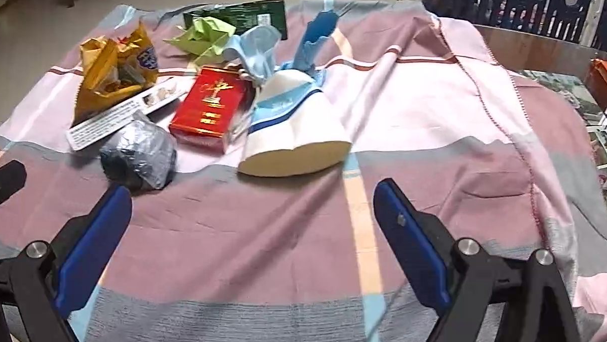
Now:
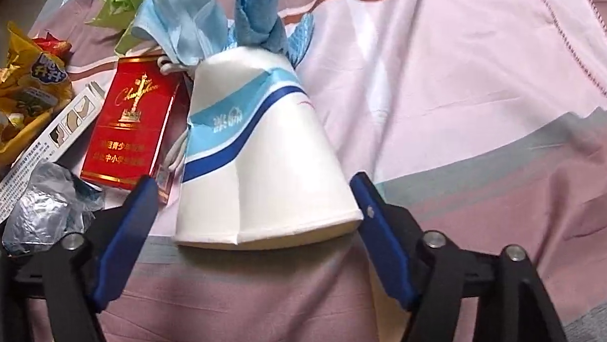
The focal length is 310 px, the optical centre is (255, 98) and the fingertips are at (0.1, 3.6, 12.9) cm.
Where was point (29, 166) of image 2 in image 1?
[120, 114]
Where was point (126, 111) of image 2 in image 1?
[207, 96]
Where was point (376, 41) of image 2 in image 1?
[360, 89]
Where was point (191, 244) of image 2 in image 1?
[245, 169]
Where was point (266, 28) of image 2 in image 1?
[310, 63]
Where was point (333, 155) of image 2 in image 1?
[337, 121]
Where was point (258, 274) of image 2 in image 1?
[280, 188]
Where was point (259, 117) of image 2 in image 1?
[303, 102]
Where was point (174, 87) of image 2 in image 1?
[243, 89]
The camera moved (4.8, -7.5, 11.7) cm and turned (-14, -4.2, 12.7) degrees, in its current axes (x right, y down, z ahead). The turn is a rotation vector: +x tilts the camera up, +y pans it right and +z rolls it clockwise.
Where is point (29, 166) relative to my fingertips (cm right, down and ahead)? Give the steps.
In image 1: (120, 114)
Lens distortion: too large to triangulate
Estimated depth ≈ 17.4 cm
Right of the camera ≈ -16.1 cm
Down from the camera ≈ 4.9 cm
Offset = (right, down, depth) - fingertips = (-16.1, 4.9, 17.4) - (0.1, 3.6, 12.9) = (-16.2, 1.3, 4.5) cm
Between the fingers? no
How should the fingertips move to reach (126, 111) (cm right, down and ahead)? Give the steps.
In image 1: (207, 96)
Lens distortion: too large to triangulate
Estimated depth ≈ 18.1 cm
Right of the camera ≈ -8.0 cm
Down from the camera ≈ 0.8 cm
Offset = (right, down, depth) - fingertips = (-8.0, 0.8, 18.1) - (0.1, 3.6, 12.9) = (-8.1, -2.8, 5.2) cm
Between the fingers? no
